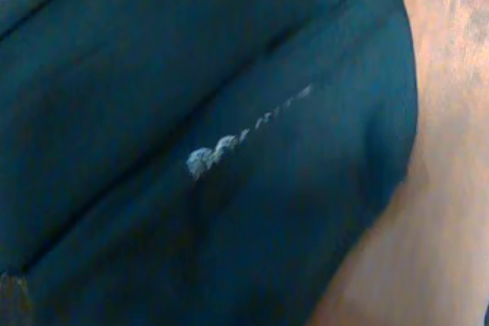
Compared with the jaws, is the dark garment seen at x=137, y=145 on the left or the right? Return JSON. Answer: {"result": "left"}
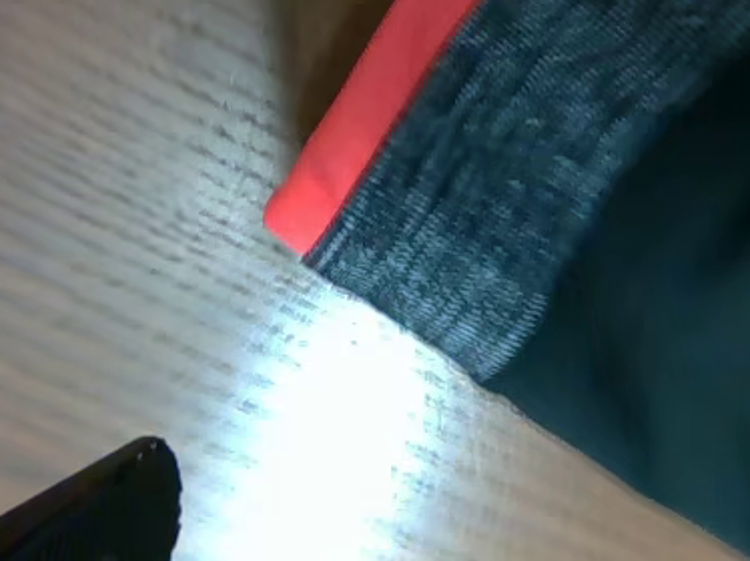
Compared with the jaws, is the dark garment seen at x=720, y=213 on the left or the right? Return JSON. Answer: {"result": "right"}
